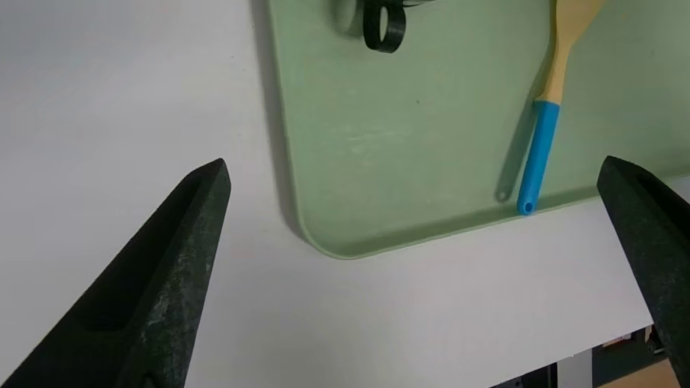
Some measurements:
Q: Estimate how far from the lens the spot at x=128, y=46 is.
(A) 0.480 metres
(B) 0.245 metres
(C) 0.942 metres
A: B
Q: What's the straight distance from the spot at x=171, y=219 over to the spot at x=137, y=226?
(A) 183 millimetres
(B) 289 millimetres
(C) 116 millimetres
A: A
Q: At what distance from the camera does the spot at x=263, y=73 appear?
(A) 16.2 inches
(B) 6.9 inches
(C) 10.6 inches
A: C
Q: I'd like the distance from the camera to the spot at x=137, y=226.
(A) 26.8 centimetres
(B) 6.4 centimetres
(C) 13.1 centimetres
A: A
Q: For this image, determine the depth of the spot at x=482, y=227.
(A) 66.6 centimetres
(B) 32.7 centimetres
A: B
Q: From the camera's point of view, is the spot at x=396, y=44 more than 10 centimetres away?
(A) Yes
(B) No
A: A
